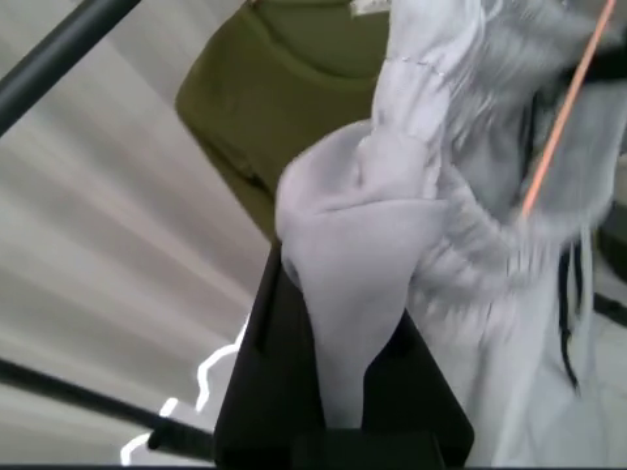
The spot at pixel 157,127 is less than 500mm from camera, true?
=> no
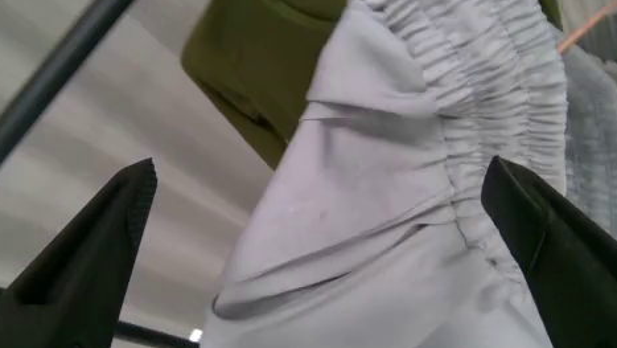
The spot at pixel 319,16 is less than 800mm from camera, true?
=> yes
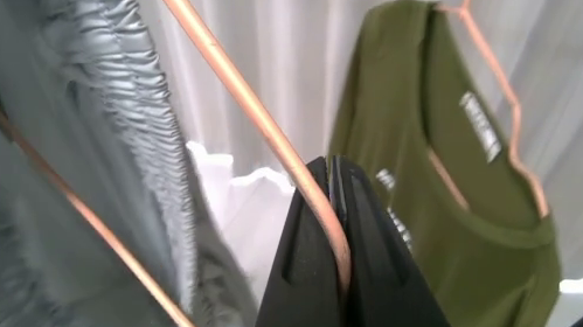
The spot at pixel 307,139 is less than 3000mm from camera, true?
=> yes
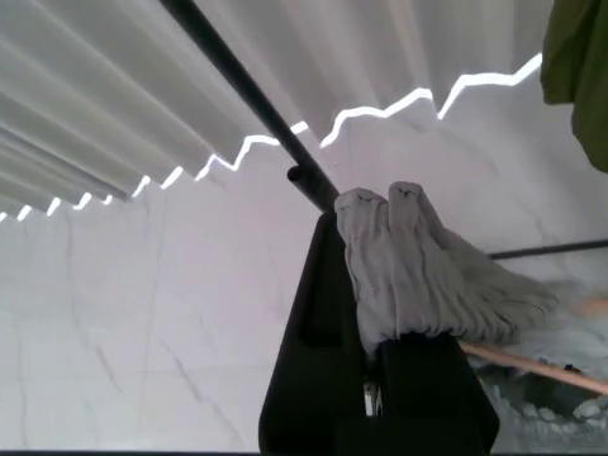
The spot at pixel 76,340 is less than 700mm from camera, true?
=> no
